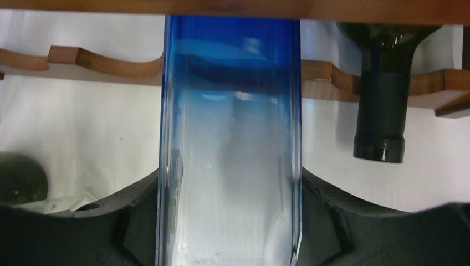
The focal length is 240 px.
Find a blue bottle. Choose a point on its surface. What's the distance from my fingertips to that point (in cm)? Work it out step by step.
Where the fingertips would meet: at (231, 160), depth ≈ 15.0 cm
Blue bottle: at (229, 219), depth ≈ 10.5 cm
Ahead = object depth - fingertip depth = 10.5 - 15.0 = -4.5 cm
Right of the fingertips ≈ 0.0 cm
Down from the fingertips ≈ 2.1 cm
Straight-line distance = √(ahead² + right² + down²) = √((-4.5)² + 0.0² + 2.1²) = 5.0 cm
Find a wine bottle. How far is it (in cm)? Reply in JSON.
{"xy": [387, 41], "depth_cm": 15.4}
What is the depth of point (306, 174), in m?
0.11
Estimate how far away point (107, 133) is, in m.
0.22
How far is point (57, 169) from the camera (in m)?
0.22
